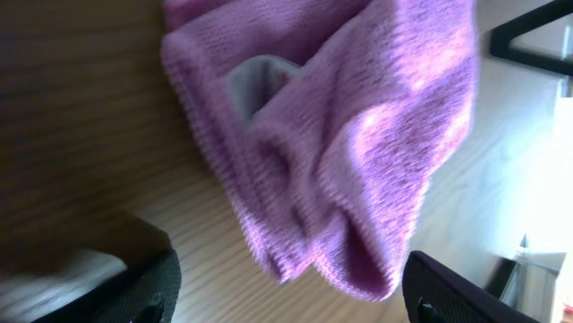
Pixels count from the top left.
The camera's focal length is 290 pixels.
move to the cloth at pixel (x=329, y=116) in tool frame: 0.01 metres right / 0.05 metres up / 0.02 metres forward
